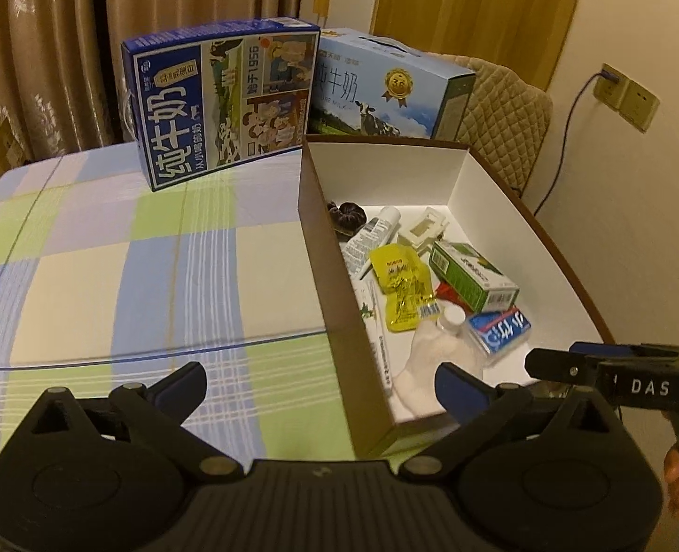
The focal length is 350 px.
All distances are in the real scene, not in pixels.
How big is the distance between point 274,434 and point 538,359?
22.4 centimetres

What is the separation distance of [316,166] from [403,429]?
33.8 cm

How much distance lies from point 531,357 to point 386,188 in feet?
1.148

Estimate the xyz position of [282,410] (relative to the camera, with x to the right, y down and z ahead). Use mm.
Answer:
(-51, 123, 304)

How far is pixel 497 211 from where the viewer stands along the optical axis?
0.425m

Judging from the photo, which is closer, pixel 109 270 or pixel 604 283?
pixel 109 270

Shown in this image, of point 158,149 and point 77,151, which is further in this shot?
point 77,151

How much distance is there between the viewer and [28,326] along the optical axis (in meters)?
0.292

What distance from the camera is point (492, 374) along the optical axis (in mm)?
352

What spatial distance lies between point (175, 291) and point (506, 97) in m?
0.763

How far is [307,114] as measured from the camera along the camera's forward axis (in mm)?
547

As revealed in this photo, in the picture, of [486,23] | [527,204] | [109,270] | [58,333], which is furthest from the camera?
[527,204]

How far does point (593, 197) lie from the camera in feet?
2.168

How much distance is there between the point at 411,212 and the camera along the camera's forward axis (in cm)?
51.7

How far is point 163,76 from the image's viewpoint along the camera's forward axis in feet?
1.155

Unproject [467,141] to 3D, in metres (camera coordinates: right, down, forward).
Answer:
(0.285, -0.297, 0.704)

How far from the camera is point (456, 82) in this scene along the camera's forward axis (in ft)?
1.391

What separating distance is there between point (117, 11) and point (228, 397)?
4.756 feet

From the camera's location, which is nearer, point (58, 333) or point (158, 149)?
point (58, 333)

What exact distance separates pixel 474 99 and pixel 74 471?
0.803 meters

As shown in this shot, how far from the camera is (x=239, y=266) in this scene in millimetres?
404

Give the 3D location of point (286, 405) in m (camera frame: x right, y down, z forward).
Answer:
(-0.048, 0.120, 0.308)

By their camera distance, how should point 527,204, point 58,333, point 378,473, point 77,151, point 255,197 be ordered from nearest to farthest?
point 378,473
point 58,333
point 255,197
point 527,204
point 77,151
